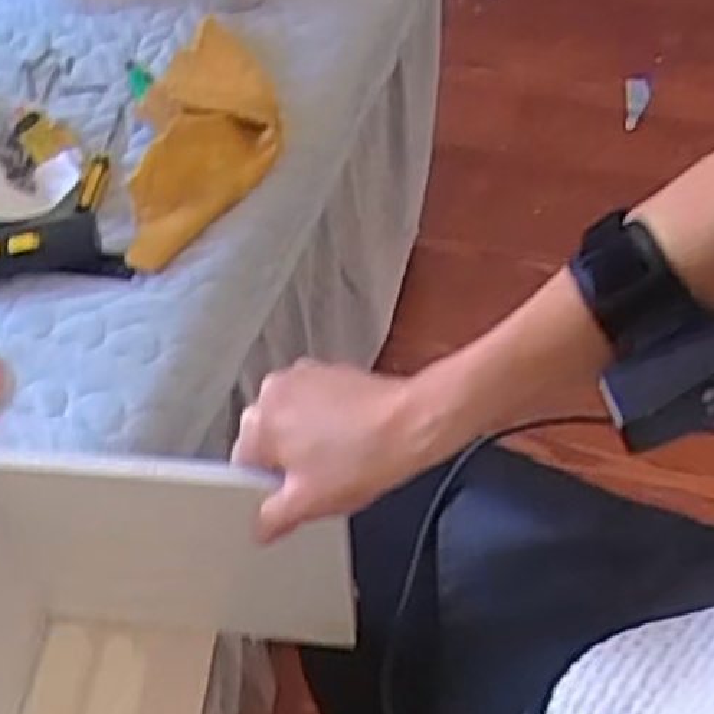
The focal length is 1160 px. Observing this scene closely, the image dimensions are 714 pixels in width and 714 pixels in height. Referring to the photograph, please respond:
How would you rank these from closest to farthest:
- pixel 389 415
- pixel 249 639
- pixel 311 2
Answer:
pixel 389 415, pixel 249 639, pixel 311 2

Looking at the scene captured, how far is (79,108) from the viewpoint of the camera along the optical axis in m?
1.01

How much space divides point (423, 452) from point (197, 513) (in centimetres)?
21.5

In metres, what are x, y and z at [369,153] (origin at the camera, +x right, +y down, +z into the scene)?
(0.011, -0.196, 1.112)

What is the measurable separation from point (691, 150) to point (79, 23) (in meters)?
1.02

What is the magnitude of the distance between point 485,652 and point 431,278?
0.87 metres

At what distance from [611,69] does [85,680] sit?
4.617 ft

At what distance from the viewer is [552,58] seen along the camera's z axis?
180.2 centimetres

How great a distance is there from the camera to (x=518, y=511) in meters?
0.63

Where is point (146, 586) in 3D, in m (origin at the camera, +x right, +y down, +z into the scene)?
(-0.122, 0.133, 0.664)

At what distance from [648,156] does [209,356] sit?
1.09m

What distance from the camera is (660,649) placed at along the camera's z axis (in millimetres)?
506

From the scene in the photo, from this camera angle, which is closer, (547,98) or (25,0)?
(25,0)

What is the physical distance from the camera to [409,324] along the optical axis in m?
1.40

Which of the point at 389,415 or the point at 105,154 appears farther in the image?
the point at 105,154

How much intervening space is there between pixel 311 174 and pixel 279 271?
103 millimetres

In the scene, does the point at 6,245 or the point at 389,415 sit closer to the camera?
the point at 389,415

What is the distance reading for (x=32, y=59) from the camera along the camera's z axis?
105.7 centimetres

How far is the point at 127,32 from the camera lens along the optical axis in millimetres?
1055

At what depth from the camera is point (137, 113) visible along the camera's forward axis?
3.271ft

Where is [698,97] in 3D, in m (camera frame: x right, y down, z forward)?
(0.506, -0.387, 1.763)

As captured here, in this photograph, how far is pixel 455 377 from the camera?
1.604 feet

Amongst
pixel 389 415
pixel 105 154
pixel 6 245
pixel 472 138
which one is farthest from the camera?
pixel 472 138
